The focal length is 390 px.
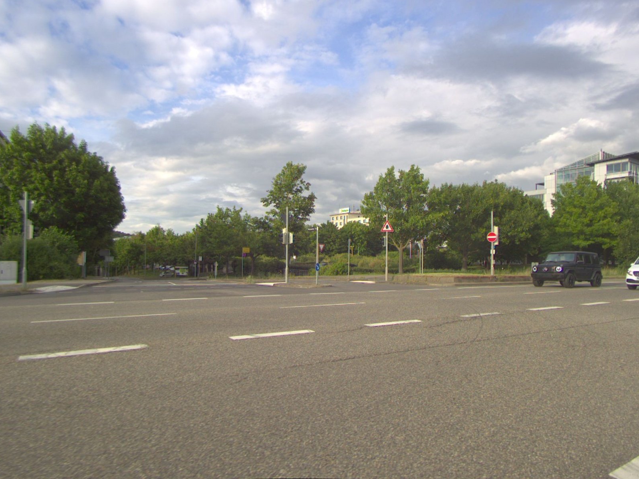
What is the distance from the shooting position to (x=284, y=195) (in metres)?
48.7

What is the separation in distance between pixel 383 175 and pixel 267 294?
30.3 m

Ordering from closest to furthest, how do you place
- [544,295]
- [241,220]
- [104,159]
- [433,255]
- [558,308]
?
1. [558,308]
2. [544,295]
3. [104,159]
4. [433,255]
5. [241,220]

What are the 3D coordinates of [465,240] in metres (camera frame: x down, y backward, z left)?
(0.14, -50.88, -18.41)

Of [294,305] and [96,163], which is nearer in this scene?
[294,305]

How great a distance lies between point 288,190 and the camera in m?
49.0

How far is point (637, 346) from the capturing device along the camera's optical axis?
6.57 meters

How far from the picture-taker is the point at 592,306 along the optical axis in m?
11.3

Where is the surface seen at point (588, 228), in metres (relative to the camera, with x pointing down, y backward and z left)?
(-1.34, -53.32, -35.09)

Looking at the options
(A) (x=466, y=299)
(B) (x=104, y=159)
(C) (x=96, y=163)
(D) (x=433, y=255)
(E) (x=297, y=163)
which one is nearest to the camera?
(A) (x=466, y=299)

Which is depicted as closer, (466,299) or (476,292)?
(466,299)

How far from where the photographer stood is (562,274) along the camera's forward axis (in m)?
22.3

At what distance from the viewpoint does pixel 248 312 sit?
9352 millimetres

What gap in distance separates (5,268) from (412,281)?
23.9 metres

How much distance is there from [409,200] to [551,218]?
25.8m

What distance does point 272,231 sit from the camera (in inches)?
1736

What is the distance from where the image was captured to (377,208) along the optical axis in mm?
40499

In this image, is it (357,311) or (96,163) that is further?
(96,163)

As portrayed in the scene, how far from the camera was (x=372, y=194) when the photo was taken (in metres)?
40.0

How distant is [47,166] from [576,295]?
116 feet

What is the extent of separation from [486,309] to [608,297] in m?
6.31

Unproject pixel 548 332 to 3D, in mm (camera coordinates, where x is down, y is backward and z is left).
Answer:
(1641, -7435, -4192)

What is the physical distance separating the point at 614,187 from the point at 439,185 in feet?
99.0
